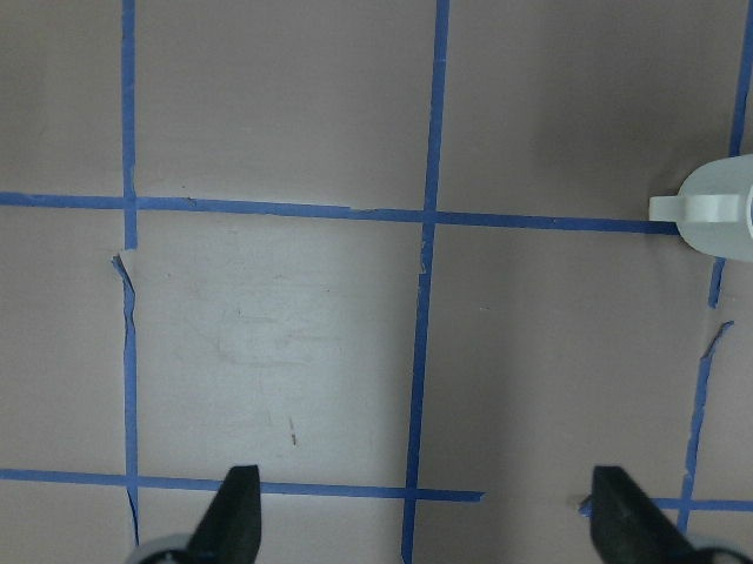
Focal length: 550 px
Relative to the gripper, the cup is on the right.
On the wrist cam picture, the cup is away from where the fingers aim, vertically, by 0.083 m up.
The approach-axis offset between the TCP and the cup is 0.211 m.
